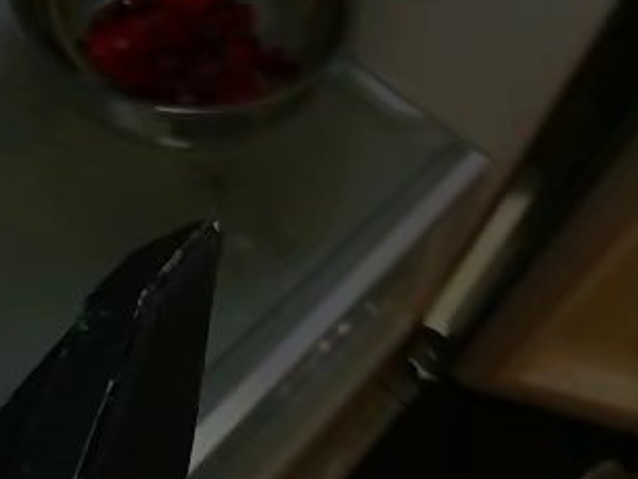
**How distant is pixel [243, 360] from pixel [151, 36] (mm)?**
Just about 179 mm.

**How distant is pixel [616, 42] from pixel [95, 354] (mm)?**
Just about 360 mm.

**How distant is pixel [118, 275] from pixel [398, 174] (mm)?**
Just about 441 mm.

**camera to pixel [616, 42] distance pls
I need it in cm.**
It's 39 cm away.

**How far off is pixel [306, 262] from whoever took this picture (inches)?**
About 19 in from the camera.

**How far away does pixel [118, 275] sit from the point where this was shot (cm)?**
It's about 9 cm away.

